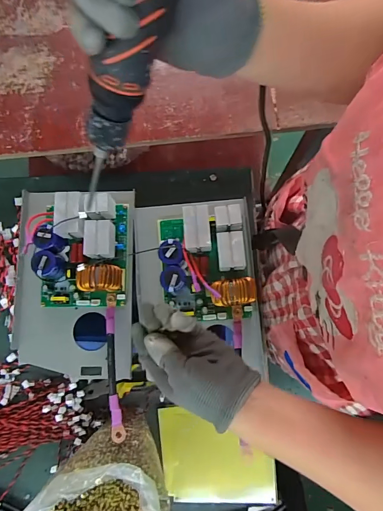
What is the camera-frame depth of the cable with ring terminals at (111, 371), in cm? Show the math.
Edges: (108, 294), (119, 444)
Real size across the view: about 20.3 cm
Size in the image = sqrt((119 - 108)^2 + (444 - 294)^2) = 150 px
Focal length: about 360 px
Distance from the camera = focal length * real size / size in the image = 360 * 20.3 / 150 = 48.7 cm
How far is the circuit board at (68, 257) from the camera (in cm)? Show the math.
Edges: (117, 204), (117, 306)
Real size across the view: about 13.9 cm
Size in the image = 306 - 204 = 102 px
Distance from the camera = focal length * real size / size in the image = 360 * 13.9 / 102 = 49.1 cm
